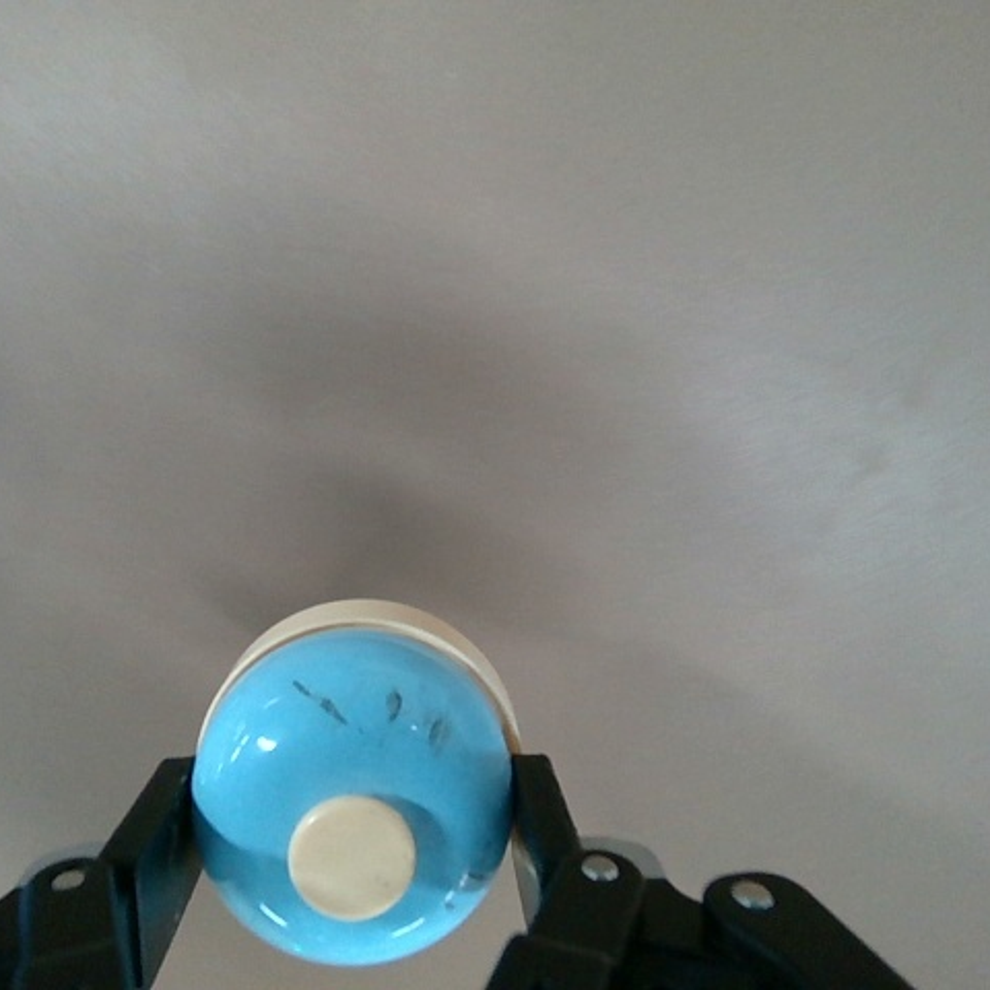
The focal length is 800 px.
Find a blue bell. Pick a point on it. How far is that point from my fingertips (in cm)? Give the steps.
Where the fingertips would meet: at (354, 788), depth: about 16.4 cm
Blue bell: at (355, 815), depth: about 12.2 cm
Forward = object depth - fingertip depth = 12.2 - 16.4 = -4.2 cm
Right of the fingertips: about 0.3 cm
Down from the fingertips: about -1.1 cm
Distance = sqrt(forward^2 + right^2 + down^2) = sqrt((-4.2)^2 + 0.3^2 + (-1.1)^2) = 4.4 cm
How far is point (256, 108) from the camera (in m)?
0.262
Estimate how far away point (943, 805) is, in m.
0.242
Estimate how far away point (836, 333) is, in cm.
23.3
